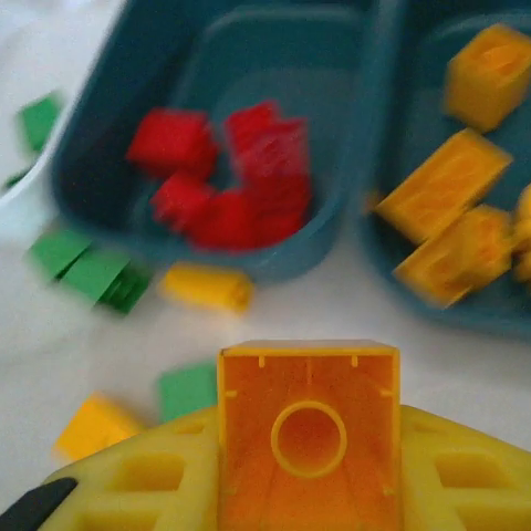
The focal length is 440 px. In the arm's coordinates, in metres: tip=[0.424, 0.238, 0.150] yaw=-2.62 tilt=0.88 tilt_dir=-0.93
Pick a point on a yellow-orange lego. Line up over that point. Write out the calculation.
Yellow-orange lego: at (492, 71)
Where the gripper would land: (309, 430)
Gap right in the image ≈ 0.090 m
Gap up in the image ≈ 0.182 m
Image right, in the arm's axes = (cos(yaw), sin(yaw)) = (cos(-2.62), sin(-2.62)) = (-0.867, -0.498)
Image up, in the arm's axes = (-sin(yaw), cos(yaw)) = (0.498, -0.867)
Move = gap right × image right + gap up × image up = 0.090 × (-0.867, -0.498) + 0.182 × (0.498, -0.867) = (0.013, -0.203) m
New position = tip + move = (0.424, 0.238) + (0.013, -0.203) = (0.437, 0.035) m
Distance to move = √(0.013² + (-0.203)²) = 0.203 m
Lined up already (within 0.02 m)? 0.203 ≥ 0.02, so no
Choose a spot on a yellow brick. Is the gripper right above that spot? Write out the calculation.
Yellow brick: at (100, 425)
Where the gripper would land: (309, 430)
Gap right in the image ≈ -0.117 m
Gap up in the image ≈ 0.009 m
Image right, in the arm's axes = (cos(yaw), sin(yaw)) = (cos(-2.62), sin(-2.62)) = (-0.867, -0.498)
Image up, in the arm's axes = (-sin(yaw), cos(yaw)) = (0.498, -0.867)
Move = gap right × image right + gap up × image up = -0.117 × (-0.867, -0.498) + 0.009 × (0.498, -0.867) = (0.106, 0.050) m
New position = tip + move = (0.424, 0.238) + (0.106, 0.050) = (0.530, 0.288) m
Distance to move = √(0.106² + 0.050²) = 0.117 m
Lined up (within 0.02 m)? 0.117 ≥ 0.02, so no
